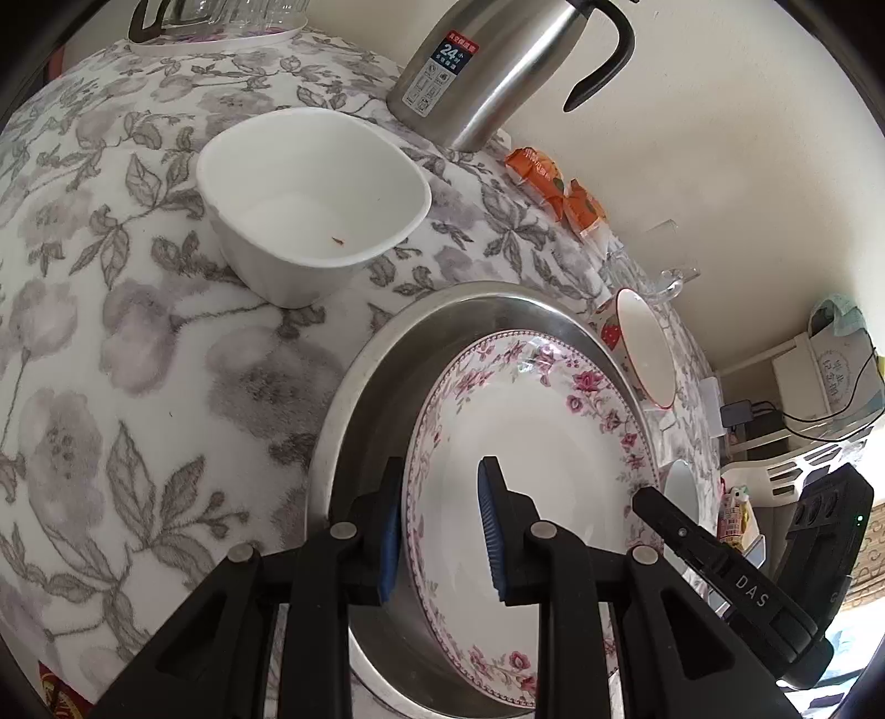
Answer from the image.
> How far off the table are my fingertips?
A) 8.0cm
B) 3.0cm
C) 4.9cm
C
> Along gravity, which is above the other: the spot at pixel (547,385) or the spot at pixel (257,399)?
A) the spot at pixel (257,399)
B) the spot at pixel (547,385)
B
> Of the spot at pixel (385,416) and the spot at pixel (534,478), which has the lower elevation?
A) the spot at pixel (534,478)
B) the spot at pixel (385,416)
A
